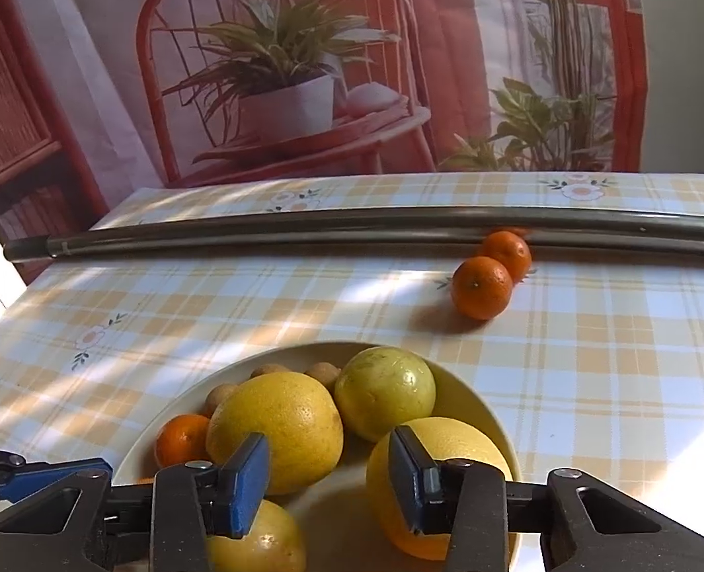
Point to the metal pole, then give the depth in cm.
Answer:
[287,238], 41.0 cm

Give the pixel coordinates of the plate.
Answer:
[485, 400]

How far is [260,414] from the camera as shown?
202 mm

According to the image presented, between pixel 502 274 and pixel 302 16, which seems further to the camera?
pixel 302 16

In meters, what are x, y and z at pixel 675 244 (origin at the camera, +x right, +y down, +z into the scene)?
(0.229, -0.034, 0.295)

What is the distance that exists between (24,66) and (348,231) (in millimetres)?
563

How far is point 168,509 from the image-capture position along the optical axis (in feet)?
0.246

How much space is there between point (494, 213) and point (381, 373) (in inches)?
6.97

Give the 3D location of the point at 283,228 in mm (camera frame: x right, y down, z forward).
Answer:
(-56, -48, 408)

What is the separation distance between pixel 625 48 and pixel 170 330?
3.039ft

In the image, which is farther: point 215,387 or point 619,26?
point 619,26

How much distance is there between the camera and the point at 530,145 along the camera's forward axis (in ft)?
2.782

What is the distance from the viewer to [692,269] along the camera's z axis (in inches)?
11.38

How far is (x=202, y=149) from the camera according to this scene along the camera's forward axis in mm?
712

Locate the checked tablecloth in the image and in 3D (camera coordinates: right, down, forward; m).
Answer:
(650,340), at (0.177, 0.029, 0.253)

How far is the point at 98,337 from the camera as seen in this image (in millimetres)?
381

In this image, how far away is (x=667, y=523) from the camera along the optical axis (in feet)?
0.204

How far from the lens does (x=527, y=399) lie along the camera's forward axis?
246 millimetres

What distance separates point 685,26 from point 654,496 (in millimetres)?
1231

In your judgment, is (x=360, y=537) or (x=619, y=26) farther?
(x=619, y=26)
